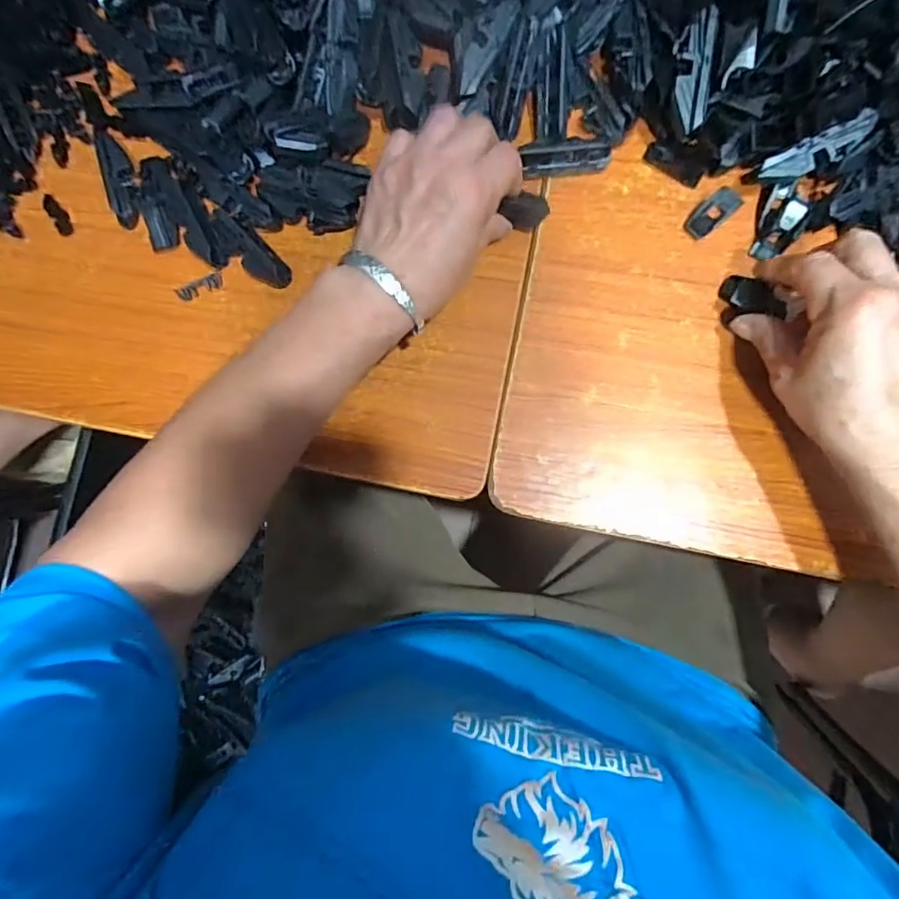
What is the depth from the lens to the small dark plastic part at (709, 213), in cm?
36.5
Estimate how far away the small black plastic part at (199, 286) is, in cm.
39.5
